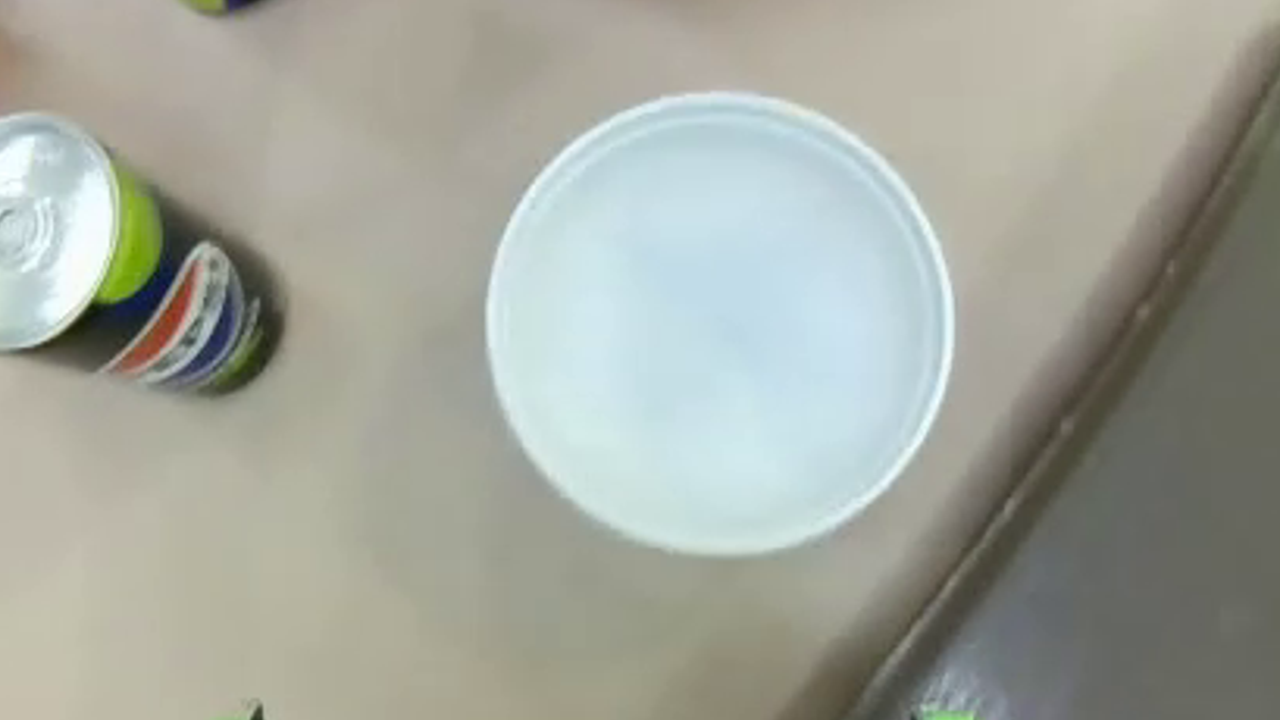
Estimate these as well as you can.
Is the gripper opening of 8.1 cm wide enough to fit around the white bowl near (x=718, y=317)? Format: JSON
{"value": false}

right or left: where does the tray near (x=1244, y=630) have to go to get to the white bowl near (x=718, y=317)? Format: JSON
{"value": "left"}

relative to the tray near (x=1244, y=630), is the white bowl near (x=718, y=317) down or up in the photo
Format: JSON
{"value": "up"}

